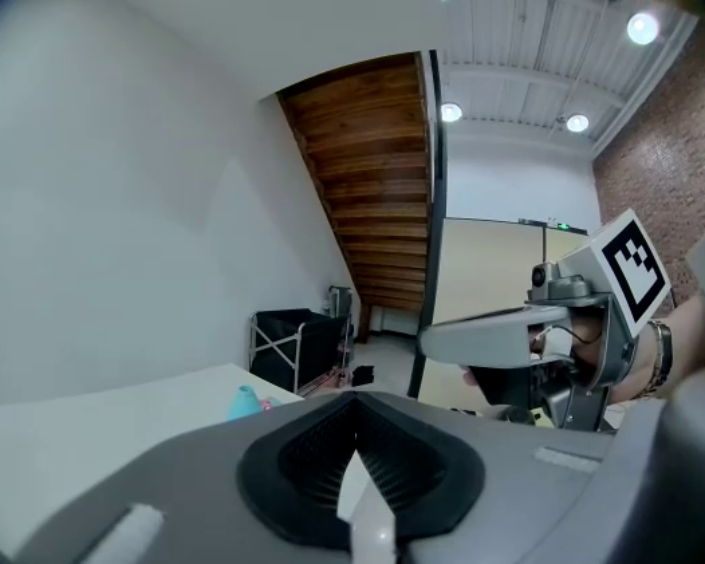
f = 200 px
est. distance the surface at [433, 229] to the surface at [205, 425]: 2.09 metres
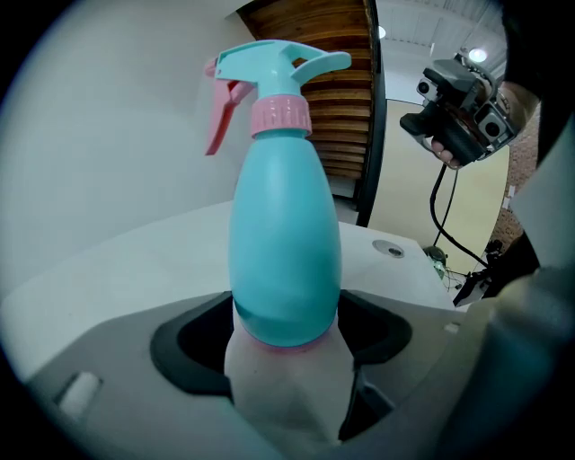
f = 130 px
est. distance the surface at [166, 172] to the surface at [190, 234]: 0.87 metres
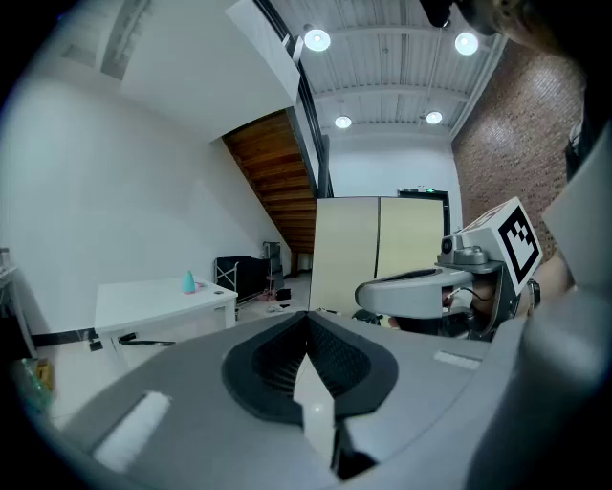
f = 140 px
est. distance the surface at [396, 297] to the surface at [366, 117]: 6.15 metres
